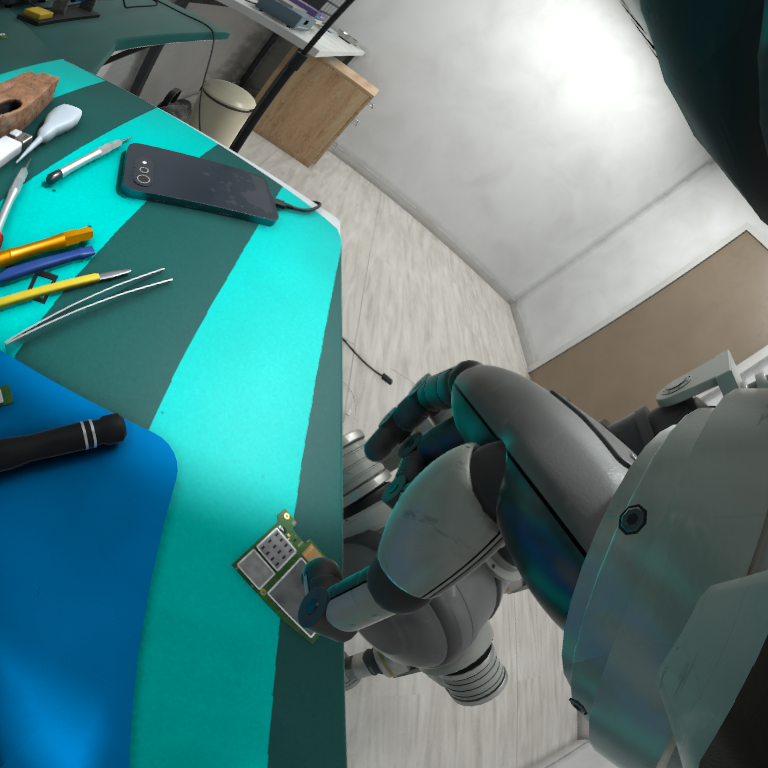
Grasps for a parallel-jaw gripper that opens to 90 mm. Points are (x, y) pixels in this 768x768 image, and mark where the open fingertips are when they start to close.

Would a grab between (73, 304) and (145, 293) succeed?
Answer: No

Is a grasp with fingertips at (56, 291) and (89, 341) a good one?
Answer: Yes

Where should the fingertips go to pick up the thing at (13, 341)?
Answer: [[81, 288], [105, 324]]

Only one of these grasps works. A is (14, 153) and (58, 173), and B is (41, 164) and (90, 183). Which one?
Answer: B

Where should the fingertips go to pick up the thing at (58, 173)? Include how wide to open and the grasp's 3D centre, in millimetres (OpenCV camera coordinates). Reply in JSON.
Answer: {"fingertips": [[69, 151], [102, 175]], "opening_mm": 44, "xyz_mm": [-237, -176, 203]}

